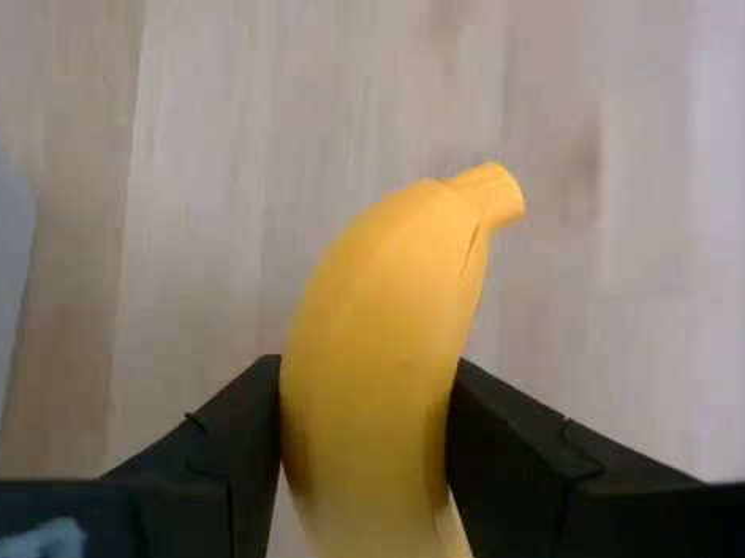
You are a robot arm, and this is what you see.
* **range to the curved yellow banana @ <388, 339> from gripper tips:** 24 mm
